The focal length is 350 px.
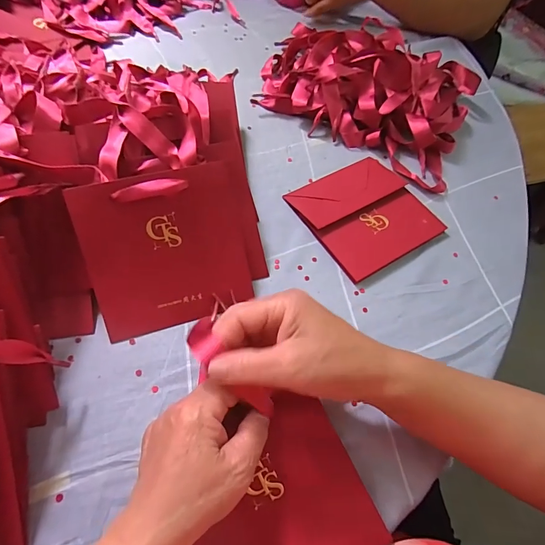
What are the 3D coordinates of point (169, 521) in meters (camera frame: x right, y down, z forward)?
(-0.058, 0.140, 0.200)

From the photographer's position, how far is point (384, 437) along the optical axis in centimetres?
30.0

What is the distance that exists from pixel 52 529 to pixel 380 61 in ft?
1.95

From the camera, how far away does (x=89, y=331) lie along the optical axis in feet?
1.06

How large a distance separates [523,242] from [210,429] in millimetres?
417

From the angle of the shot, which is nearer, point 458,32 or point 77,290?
point 77,290

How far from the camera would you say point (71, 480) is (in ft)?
0.88

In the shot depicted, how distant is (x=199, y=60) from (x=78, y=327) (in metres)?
0.47

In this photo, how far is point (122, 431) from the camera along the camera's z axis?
0.954 feet

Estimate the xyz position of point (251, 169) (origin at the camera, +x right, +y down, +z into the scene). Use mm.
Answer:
(-26, -129, 439)

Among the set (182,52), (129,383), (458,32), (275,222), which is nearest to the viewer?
(129,383)

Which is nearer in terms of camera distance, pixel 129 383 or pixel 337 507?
pixel 337 507

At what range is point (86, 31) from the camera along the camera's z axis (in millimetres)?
551

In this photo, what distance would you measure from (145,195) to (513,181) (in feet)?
1.55

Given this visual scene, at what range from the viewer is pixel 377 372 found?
0.762ft

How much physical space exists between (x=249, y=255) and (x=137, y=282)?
0.11 m

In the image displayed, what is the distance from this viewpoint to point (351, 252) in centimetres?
38.5

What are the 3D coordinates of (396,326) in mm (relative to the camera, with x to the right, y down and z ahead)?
(125, 55, 355)

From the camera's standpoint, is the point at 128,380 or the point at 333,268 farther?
the point at 333,268

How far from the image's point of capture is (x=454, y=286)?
1.241 feet

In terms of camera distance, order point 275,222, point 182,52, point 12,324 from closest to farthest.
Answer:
point 12,324 < point 275,222 < point 182,52

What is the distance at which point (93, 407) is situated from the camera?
293mm

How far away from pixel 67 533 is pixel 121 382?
0.11 metres
